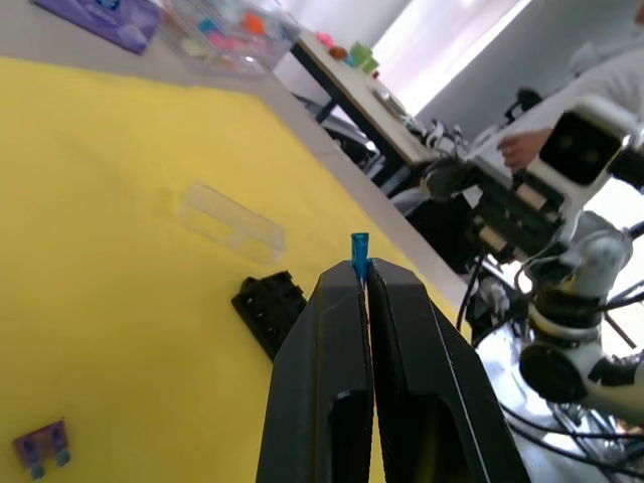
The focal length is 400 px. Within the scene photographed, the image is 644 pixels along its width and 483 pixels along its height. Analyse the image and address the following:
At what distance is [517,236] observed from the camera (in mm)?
263

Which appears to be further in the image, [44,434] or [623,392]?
[623,392]

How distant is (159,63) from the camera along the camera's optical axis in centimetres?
50.8

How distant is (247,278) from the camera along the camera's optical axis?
31.5 centimetres

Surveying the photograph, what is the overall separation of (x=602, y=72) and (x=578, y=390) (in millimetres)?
982

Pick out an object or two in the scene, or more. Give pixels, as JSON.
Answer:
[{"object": "clear cover", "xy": [230, 218]}]

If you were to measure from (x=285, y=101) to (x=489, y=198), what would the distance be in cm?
58.7

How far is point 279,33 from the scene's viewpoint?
2.269ft

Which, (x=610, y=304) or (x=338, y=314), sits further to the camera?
(x=610, y=304)

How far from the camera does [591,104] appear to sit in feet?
0.809

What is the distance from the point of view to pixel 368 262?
0.096m

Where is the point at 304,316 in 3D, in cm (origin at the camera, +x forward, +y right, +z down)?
(7.6, -0.3, 1.6)

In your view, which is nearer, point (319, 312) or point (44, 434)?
point (319, 312)

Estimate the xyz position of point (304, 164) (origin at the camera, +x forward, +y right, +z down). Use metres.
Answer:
(0.591, -0.025, -0.105)

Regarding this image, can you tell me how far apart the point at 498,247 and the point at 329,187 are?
356 millimetres

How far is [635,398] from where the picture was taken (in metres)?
0.326

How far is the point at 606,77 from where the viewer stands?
3.254 feet

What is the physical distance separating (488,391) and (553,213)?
0.238 metres
